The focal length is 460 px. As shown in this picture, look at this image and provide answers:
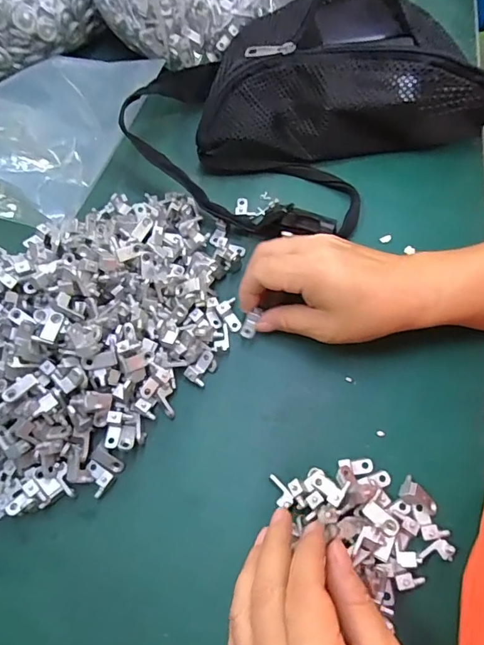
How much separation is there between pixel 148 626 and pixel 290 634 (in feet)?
0.375

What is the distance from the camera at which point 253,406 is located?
327 mm

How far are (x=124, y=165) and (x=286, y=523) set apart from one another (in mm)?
344

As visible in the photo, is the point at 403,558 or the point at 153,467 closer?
the point at 403,558

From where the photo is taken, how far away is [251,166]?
40.6 centimetres

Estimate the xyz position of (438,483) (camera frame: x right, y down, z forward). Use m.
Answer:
(0.129, 0.105, 0.296)

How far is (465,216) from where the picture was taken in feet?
1.202

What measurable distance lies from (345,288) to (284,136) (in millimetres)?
178

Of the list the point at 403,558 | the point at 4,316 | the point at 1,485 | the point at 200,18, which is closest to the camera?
the point at 403,558

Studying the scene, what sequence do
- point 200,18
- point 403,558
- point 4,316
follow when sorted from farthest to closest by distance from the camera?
point 200,18, point 4,316, point 403,558

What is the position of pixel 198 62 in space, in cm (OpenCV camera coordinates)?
(-4.1, -25.0, 43.9)

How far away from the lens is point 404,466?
302 mm

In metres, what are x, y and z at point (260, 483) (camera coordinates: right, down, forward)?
(0.012, 0.106, 0.301)

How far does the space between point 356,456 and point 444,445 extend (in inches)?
2.36

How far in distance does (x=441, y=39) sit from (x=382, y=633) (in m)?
0.453

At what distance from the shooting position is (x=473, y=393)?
12.44 inches

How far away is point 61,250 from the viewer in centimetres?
35.8

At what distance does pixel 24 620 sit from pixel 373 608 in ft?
0.696

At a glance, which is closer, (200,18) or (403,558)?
(403,558)

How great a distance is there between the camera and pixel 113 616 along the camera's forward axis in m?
0.281

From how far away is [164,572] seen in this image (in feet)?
0.938

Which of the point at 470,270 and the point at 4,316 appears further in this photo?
the point at 4,316

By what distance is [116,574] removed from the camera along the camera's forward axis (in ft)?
0.949
